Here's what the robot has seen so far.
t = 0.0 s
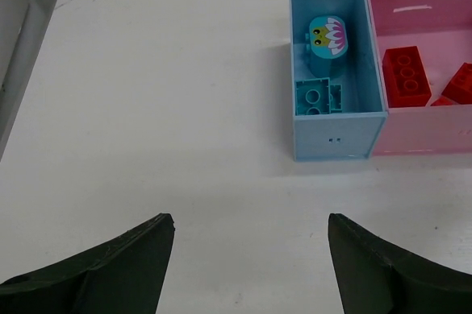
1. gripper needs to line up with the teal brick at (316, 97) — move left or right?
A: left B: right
B
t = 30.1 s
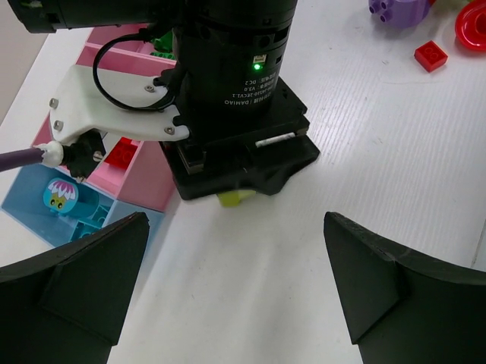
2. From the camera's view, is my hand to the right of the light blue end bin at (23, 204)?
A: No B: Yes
B
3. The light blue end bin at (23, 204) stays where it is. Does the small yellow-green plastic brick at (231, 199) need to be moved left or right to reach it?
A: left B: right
A
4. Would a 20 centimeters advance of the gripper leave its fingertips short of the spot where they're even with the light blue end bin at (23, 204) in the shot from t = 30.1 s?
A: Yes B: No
B
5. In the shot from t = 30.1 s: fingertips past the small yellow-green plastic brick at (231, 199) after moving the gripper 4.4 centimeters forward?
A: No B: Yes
A
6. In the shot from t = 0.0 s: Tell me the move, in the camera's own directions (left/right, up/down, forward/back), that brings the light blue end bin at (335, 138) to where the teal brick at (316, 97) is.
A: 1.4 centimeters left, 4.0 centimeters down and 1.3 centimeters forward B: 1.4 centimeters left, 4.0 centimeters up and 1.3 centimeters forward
B
